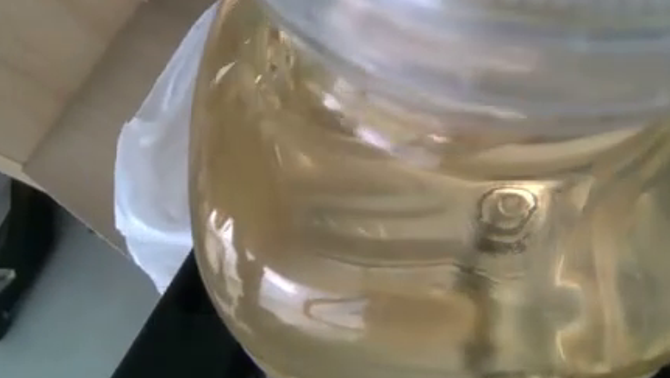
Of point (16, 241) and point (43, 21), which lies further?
point (16, 241)

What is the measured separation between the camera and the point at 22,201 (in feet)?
5.96

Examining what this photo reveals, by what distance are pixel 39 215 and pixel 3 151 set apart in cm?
122.2

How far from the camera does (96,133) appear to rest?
764 millimetres

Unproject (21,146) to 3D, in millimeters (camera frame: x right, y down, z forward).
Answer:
(-487, -66, 812)

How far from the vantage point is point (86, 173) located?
2.396 feet

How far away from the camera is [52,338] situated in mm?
1735

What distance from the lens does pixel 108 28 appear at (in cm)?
83.9

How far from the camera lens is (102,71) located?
2.751ft

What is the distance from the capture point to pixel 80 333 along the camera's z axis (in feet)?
5.55

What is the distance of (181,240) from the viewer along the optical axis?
1.552 ft

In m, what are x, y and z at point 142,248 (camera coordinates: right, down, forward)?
(-0.183, 0.056, 0.495)

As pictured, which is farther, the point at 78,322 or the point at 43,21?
the point at 78,322

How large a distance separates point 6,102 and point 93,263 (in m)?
1.17

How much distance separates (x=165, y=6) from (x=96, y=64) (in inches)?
5.76

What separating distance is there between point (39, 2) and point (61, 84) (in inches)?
4.90
